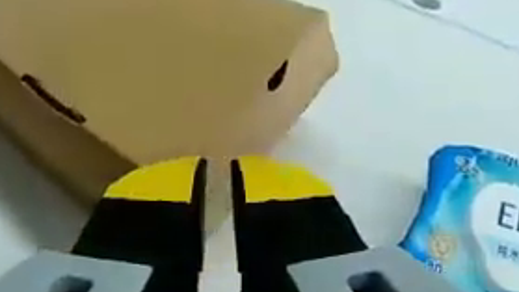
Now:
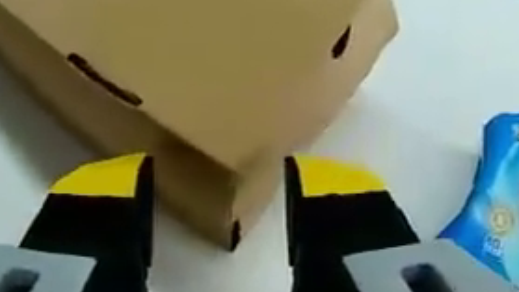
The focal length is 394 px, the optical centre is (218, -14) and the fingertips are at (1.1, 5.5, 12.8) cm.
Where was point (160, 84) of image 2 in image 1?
[107, 106]
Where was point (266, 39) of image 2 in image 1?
[203, 72]
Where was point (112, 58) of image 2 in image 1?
[65, 81]
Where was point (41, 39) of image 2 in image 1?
out of view
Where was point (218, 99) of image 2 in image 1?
[153, 123]
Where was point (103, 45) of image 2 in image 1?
[55, 67]
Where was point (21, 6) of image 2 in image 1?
out of view
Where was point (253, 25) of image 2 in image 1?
[193, 59]
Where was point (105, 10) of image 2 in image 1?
[57, 40]
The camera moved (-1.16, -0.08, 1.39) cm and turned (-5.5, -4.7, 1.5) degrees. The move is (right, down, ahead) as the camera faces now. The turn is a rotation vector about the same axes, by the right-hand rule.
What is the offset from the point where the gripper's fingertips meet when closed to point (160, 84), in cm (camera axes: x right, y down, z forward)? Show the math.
Same point in image 1: (107, 106)
Lens distortion: too large to triangulate
Depth by eye ≈ 13.9 cm
Right of the camera ≈ -2.1 cm
Down from the camera ≈ 3.6 cm
Offset = (right, down, depth) - fingertips = (-2.1, 3.6, 13.9) - (1.1, 5.5, 12.8) = (-3.2, -1.9, 1.1) cm
Between the fingers? no
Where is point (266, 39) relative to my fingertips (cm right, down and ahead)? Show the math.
Same point in image 1: (203, 72)
Lens distortion: small
Without the rotation = (203, 72) rotated by (5.5, 4.7, -1.5) degrees = (237, 33)
Parallax in x = 237 - 266 = -29 px
Pixels from centre = 237 - 218 = 19 px
Depth = (focal length * move right - pixels from centre * move ahead) / parallax = (394 * (-1.16) - 19 * 1.39) / (-29) = (-457.04 - 26.41) / (-29) = -483.45 / (-29) = 16.7 cm
Right of the camera = (x - centre x) * depth / focal length = (266 - 218) * 16.7 / 394 = 2.0 cm
Down from the camera = (y - centre y) * depth / focal length = (39 - (-14)) * 16.7 / 394 = 2.2 cm
Offset = (right, down, depth) - fingertips = (2.0, 2.2, 16.7) - (1.1, 5.5, 12.8) = (0.9, -3.3, 3.9) cm
Between the fingers? no
